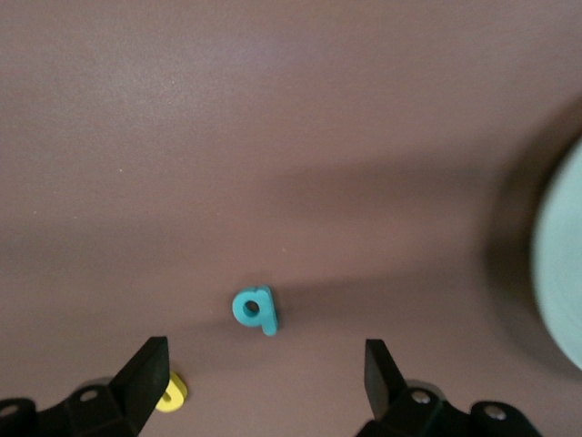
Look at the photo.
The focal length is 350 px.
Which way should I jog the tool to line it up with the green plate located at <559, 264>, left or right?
Right.
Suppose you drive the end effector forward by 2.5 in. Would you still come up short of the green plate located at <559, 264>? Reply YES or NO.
NO.
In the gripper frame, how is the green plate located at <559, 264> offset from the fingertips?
6.6 in to the right; 1.1 in up; 1.7 in forward.
